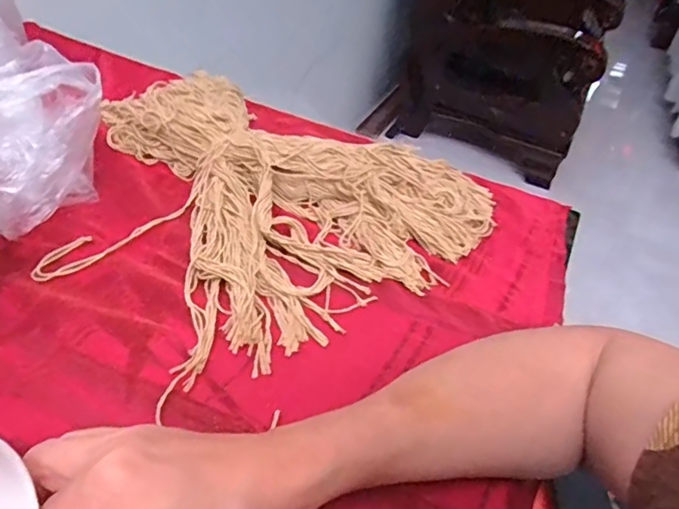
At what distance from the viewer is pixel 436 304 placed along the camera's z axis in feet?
1.440

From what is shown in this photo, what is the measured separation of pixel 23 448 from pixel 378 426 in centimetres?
21.4

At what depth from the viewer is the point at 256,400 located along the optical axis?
355 millimetres

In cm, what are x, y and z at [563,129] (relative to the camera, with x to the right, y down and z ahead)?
(78.4, -43.7, 185.4)

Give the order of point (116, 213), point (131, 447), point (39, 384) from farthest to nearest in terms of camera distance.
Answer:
point (116, 213) → point (39, 384) → point (131, 447)

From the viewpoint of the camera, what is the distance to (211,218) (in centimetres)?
47.4

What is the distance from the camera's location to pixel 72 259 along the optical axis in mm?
433

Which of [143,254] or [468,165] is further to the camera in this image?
[468,165]

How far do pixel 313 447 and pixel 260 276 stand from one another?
0.604 ft

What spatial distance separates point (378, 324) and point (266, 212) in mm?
148

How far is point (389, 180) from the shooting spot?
1.667 feet

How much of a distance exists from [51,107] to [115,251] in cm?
14.1

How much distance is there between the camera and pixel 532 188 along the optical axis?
7.118ft

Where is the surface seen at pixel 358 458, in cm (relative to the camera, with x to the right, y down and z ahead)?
(1.0, 10.4, 27.2)

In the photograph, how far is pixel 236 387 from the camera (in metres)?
0.362

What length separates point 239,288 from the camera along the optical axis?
1.357 feet

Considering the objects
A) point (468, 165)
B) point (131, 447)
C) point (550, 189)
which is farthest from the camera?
point (468, 165)

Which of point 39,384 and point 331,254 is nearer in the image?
point 39,384

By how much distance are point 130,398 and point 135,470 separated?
0.385 ft

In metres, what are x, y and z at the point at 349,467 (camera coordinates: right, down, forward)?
(0.005, 0.107, 0.270)

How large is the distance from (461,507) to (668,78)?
2.614 meters

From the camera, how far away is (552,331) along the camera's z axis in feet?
1.131

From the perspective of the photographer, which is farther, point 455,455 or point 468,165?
point 468,165
